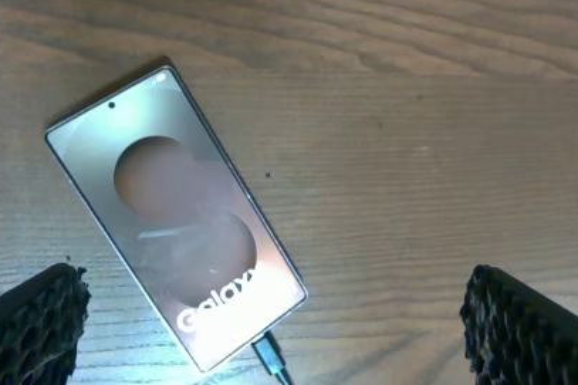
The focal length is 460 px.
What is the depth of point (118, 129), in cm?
25.4
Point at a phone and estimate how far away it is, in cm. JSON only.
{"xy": [138, 151], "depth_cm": 25.7}
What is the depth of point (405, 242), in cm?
31.9
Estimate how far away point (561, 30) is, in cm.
37.7
